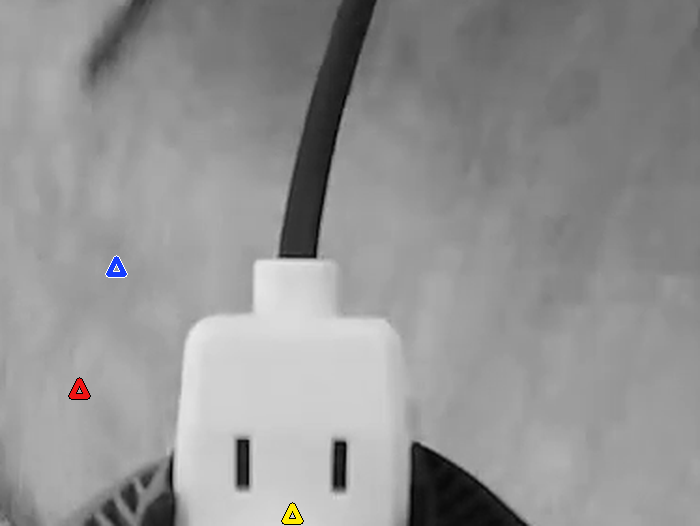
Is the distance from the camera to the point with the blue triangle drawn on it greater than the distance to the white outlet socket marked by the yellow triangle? yes
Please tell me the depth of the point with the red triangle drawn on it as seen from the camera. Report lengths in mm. The point with the red triangle drawn on it sits about 259 millimetres away.
